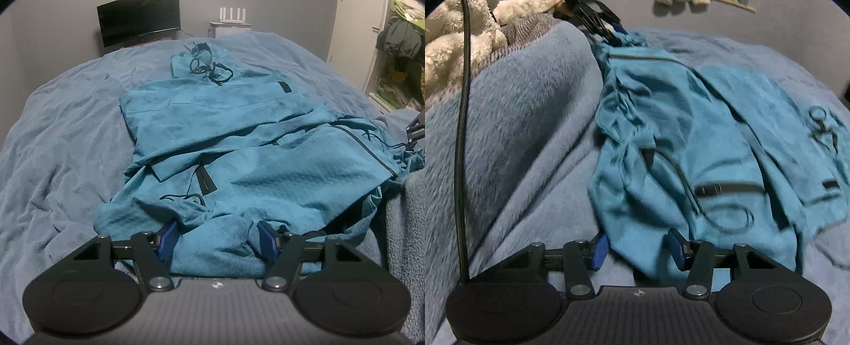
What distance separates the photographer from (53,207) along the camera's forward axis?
335mm

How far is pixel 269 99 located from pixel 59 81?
3.681 feet

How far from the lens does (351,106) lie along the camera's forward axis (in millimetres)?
632

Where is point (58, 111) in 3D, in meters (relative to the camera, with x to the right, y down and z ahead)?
(-0.586, -0.262, 0.532)

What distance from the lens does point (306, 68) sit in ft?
2.513

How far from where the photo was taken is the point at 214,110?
511mm

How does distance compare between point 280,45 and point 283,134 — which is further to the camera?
point 280,45

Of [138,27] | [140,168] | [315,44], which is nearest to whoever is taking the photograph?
[140,168]

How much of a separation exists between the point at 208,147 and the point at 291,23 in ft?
8.426

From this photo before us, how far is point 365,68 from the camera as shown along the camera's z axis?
1626 mm

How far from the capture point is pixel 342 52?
1.913 meters

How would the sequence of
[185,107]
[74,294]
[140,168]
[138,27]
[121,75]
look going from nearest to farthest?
[74,294]
[140,168]
[185,107]
[121,75]
[138,27]

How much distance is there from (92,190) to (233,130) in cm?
34.6

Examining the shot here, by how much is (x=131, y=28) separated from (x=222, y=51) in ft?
4.624

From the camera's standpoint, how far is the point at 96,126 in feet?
1.558

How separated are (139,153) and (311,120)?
1.427 feet

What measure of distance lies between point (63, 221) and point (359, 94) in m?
1.147

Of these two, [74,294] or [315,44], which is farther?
[315,44]

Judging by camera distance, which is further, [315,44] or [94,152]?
[315,44]

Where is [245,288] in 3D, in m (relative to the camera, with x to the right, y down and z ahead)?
(0.009, 0.036, 0.062)

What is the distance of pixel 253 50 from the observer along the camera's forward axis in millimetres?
869

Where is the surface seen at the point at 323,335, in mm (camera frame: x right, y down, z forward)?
(29, 43, 38)

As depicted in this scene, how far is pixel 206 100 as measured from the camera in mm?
544
